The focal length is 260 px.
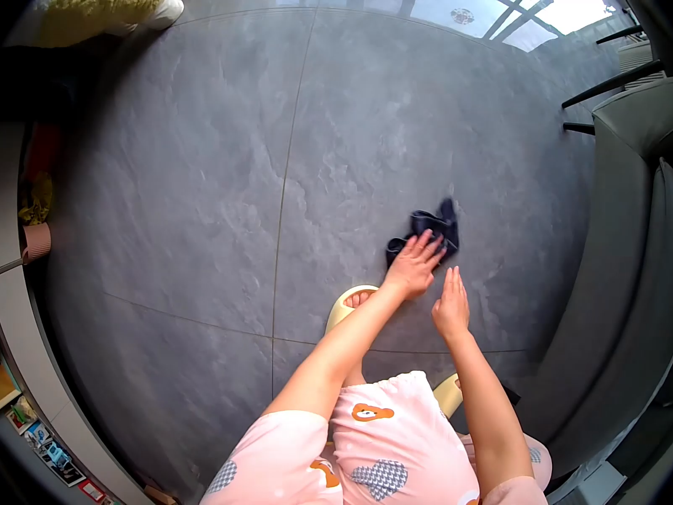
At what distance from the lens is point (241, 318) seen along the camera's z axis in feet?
1.900

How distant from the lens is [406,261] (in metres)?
0.509

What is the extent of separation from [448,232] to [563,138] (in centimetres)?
47.5

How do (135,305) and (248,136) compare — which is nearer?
(248,136)

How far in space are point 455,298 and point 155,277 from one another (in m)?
0.711

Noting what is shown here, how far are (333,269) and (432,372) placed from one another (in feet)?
1.318

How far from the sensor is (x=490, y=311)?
57.5cm

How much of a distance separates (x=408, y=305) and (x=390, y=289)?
138mm

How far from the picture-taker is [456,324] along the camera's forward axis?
41.5 centimetres

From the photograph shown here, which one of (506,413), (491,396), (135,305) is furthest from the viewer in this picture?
(135,305)

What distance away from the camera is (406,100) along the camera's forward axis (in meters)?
0.462

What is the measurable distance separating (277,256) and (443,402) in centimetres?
57.7

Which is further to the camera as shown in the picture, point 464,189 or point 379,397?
point 464,189

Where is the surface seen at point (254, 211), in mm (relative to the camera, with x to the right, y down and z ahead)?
(-173, -87, 521)

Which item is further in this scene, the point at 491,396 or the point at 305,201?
the point at 305,201

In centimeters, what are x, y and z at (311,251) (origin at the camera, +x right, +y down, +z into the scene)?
(-5.3, -0.2, 54.3)

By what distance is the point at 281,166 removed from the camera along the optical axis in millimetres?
499

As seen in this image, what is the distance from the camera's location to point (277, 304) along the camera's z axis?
22.44 inches

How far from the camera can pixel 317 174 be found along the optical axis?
50.1 centimetres

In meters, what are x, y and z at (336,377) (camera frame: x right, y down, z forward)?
(0.001, 0.169, 0.323)

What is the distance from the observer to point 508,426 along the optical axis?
23.3 centimetres

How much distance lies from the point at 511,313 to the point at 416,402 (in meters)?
0.470

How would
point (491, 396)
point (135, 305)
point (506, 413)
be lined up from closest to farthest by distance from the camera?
point (506, 413) → point (491, 396) → point (135, 305)
